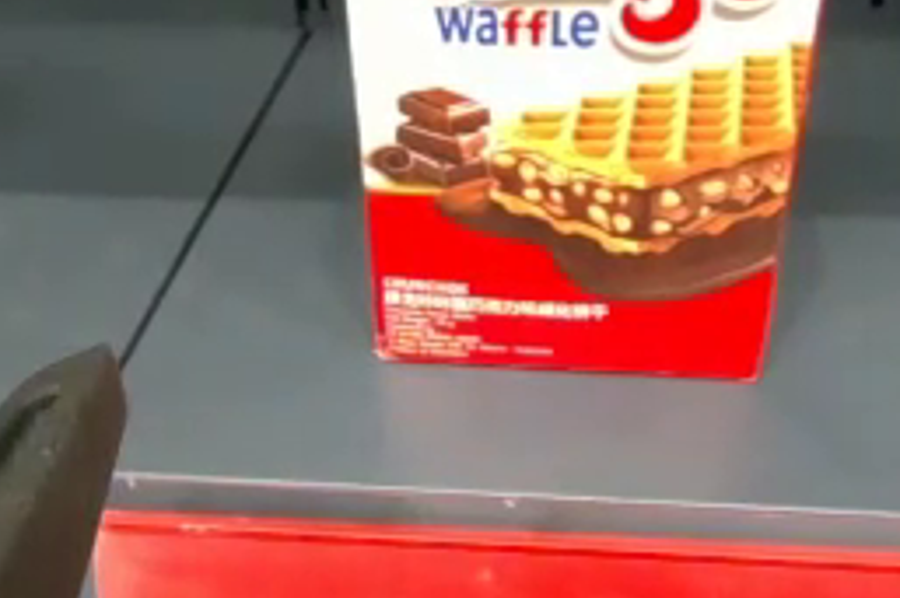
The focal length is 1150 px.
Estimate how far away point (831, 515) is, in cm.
25.9
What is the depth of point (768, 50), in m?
0.266
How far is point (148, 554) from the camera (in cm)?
26.6
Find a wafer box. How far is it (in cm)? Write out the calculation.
Location: (583, 82)
Opposite edges: (355, 89), (807, 89)
Size in pixels = 807 - 355 = 452 px
Real size ~ 10.8 cm
Depth = focal length * real size / size in pixels = 1150 * 10.8 / 452 = 27.5 cm
